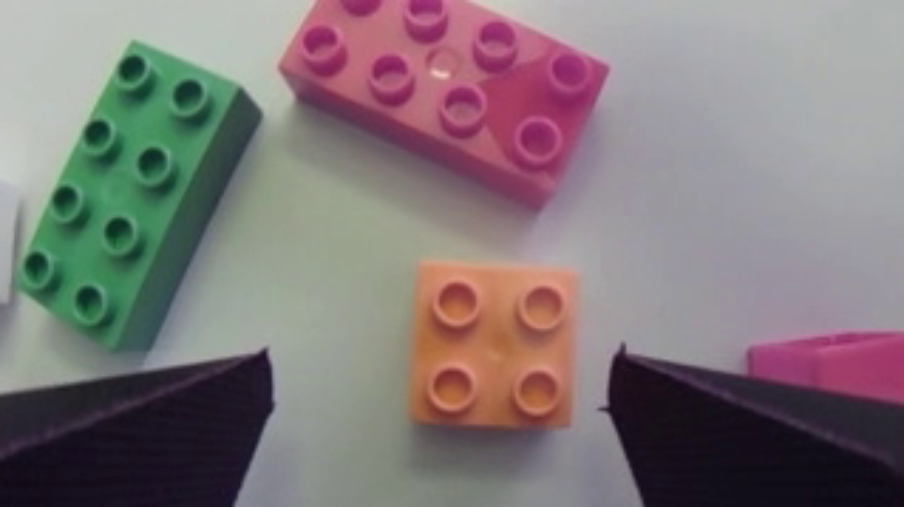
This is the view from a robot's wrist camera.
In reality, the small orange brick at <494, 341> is 30mm wide.
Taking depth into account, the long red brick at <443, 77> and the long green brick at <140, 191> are 67mm apart.
